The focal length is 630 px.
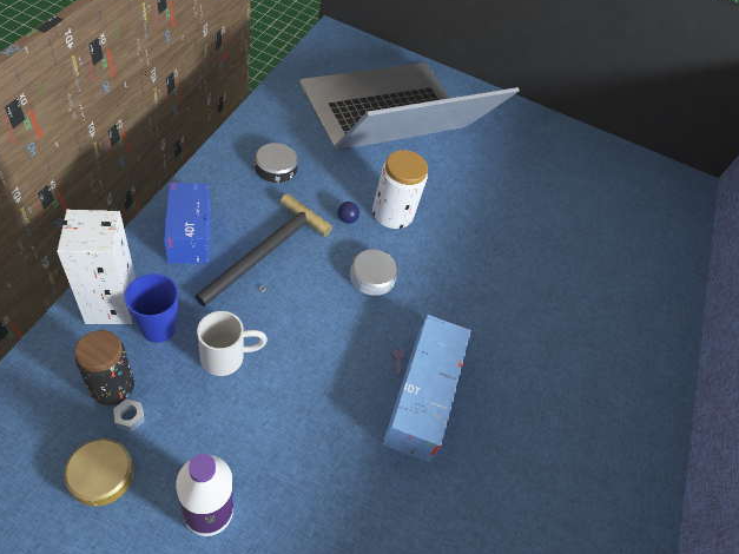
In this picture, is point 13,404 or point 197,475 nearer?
point 197,475

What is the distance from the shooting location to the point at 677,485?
40.06 inches

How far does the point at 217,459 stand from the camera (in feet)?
2.554

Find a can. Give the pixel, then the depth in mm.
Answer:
(99,472), 848 mm

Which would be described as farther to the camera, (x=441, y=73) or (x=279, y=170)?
(x=441, y=73)

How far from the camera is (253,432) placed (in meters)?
0.951

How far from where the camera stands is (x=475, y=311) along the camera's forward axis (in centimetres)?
114.8

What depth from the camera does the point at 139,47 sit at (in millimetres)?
1316

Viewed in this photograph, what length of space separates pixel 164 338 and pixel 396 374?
38.1 centimetres

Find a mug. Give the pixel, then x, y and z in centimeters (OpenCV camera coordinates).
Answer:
(224, 335), at (-23.5, 9.5, 101.7)

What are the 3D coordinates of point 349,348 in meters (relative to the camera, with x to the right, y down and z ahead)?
(-0.034, 0.121, 1.061)

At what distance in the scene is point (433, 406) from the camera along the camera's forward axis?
37.18 inches

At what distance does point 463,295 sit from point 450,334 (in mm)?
159

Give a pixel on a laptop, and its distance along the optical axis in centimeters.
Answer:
(387, 91), 145.0 centimeters

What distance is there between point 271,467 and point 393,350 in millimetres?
281

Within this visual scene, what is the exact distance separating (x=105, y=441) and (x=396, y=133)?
32.26 inches

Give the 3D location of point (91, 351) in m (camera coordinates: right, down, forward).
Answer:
(-0.377, 0.101, 0.849)

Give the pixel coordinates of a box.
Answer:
[428, 389]

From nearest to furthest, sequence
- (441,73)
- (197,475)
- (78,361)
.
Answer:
1. (197,475)
2. (78,361)
3. (441,73)

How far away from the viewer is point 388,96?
1.440m

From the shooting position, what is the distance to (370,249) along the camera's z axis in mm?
1148
